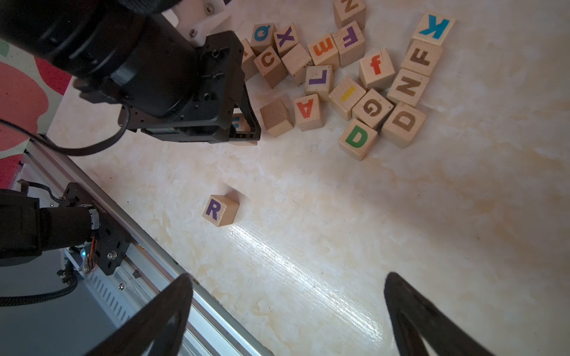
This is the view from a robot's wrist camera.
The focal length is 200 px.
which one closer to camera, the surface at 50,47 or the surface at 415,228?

The surface at 50,47

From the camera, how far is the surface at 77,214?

32.5 cm

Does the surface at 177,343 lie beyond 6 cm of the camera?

Yes

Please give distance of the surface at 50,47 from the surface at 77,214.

34.9 cm

